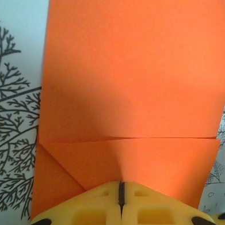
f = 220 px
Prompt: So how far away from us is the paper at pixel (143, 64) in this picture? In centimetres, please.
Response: Approximately 8.8 cm.

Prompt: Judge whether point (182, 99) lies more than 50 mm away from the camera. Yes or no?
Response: Yes

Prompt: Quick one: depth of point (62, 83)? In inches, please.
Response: That's 2.8 in.

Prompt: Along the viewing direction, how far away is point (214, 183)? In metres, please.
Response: 0.141 m.

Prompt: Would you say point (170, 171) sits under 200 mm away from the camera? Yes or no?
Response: Yes

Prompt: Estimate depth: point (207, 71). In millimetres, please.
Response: That's 111 mm.

